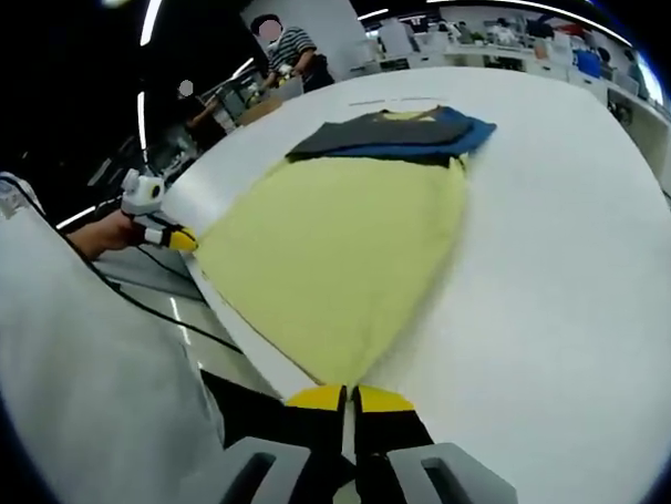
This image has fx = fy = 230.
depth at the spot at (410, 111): 0.38 meters
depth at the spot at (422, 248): 0.16 meters
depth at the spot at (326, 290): 0.18 meters
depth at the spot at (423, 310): 0.14 meters
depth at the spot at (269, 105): 1.23 meters
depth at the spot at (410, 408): 0.07 meters
